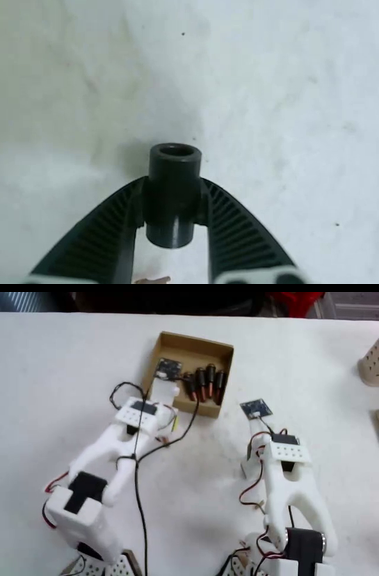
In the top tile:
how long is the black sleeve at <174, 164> 3.9 centimetres
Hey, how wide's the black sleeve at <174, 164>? 2.1 centimetres
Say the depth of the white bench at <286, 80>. 12.0 centimetres
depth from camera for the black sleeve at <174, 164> 10.7 centimetres
